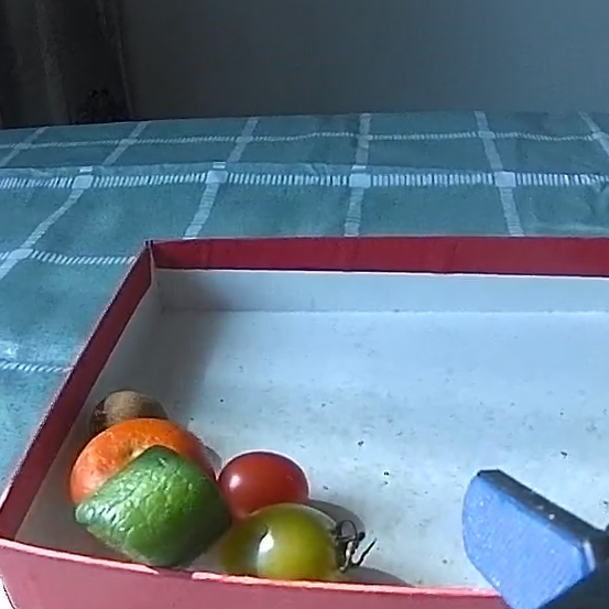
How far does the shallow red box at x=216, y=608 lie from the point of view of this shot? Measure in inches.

7.9 inches

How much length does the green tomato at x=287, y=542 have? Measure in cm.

3.1 centimeters

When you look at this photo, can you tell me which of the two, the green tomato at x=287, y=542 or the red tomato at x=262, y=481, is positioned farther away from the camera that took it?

the red tomato

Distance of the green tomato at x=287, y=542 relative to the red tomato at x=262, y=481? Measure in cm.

3.4 centimeters

